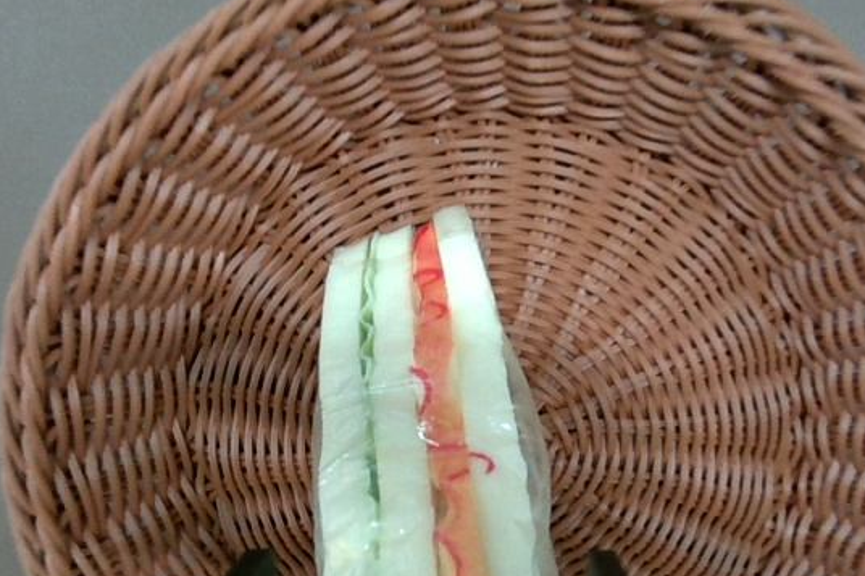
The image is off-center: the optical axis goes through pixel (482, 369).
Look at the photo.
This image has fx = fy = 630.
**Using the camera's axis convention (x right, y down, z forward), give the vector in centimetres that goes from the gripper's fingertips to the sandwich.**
(0.1, -2.1, -2.4)

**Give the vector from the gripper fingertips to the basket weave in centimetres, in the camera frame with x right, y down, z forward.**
(10.0, -7.7, 5.2)

